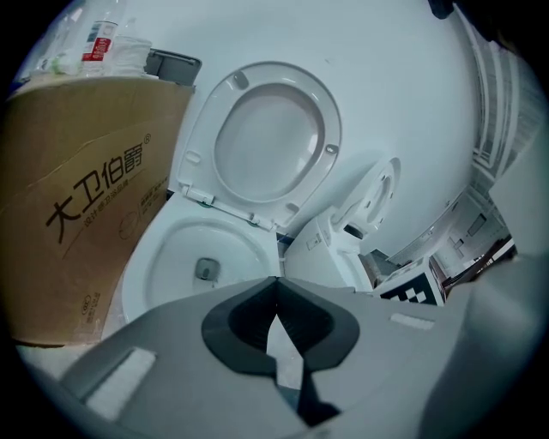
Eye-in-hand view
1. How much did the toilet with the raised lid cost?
Can't tell from the photo.
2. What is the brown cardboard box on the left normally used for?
It is normally used for packing, storing or shipping goods.
3. Estimate depth: the bowl at 171,249.
287 mm.
4. Figure out the depth difference between the surface at 355,197 and the closer surface at 157,227
348 mm.
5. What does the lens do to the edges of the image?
It curves them and darkens the corners.
6. Tell me how far it is between the bowl at 171,249 and the surface at 327,107.
532 mm.
